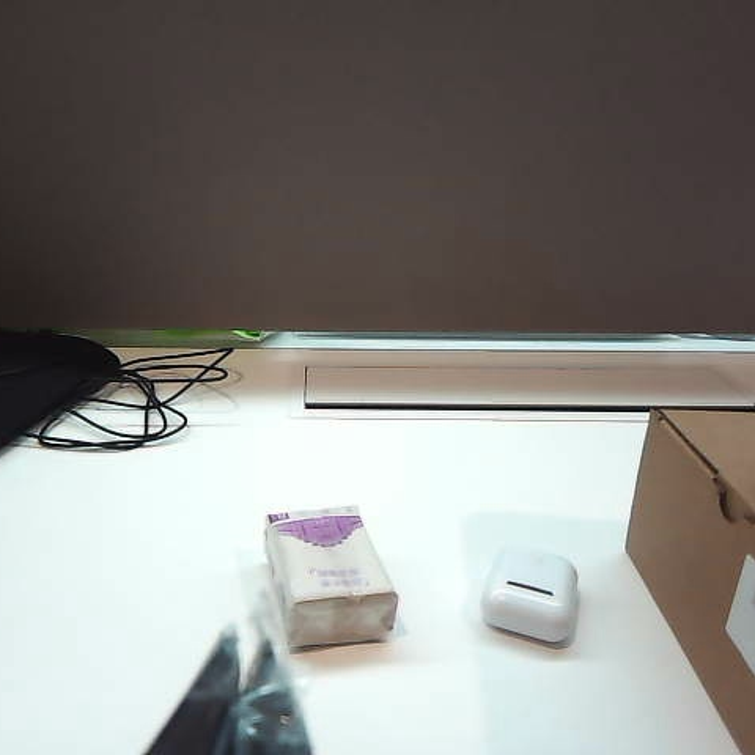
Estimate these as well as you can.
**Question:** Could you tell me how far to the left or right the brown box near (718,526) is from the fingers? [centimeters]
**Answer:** 18.2 cm to the right.

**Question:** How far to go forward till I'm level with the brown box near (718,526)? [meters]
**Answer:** Approximately 0.179 m.

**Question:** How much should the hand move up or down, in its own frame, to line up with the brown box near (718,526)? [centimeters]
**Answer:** 12.8 cm down.

